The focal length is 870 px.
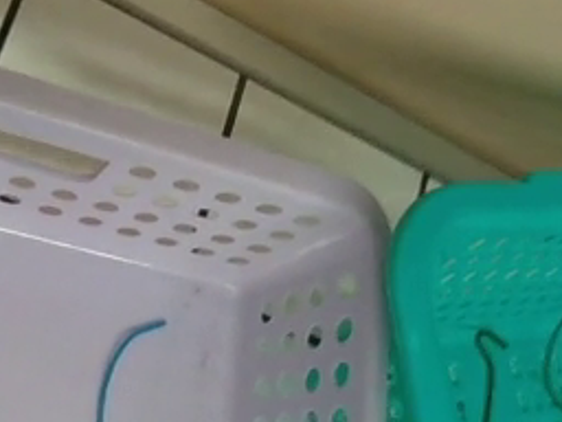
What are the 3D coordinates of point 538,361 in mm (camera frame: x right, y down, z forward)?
(117, 71, 426)

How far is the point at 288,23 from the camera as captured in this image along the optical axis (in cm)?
41.1

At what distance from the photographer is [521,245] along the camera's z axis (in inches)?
12.44

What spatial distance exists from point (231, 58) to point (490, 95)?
120 mm

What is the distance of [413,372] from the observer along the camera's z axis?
252mm

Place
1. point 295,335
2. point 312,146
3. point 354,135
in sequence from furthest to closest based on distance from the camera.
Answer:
point 354,135 > point 312,146 > point 295,335

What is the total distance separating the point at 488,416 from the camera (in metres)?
0.391

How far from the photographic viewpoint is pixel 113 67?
35.0 cm

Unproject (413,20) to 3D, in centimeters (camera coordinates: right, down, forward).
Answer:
(5.4, -8.0, 39.7)

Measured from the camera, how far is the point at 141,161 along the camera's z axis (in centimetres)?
25.9

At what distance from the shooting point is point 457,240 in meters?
0.285

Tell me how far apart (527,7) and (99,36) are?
171 millimetres

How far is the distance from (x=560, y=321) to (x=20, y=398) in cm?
25.8

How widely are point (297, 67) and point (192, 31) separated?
0.183 ft

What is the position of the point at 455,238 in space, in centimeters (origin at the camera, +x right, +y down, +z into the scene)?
(5.2, 0.9, 28.3)

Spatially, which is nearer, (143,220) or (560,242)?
(143,220)

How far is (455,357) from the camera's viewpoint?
39.7cm

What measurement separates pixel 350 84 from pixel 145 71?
0.118 m

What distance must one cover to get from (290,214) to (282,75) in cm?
14.1

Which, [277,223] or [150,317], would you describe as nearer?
[277,223]

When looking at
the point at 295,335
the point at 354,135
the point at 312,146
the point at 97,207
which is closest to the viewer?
the point at 97,207

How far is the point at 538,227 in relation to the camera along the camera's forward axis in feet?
0.990
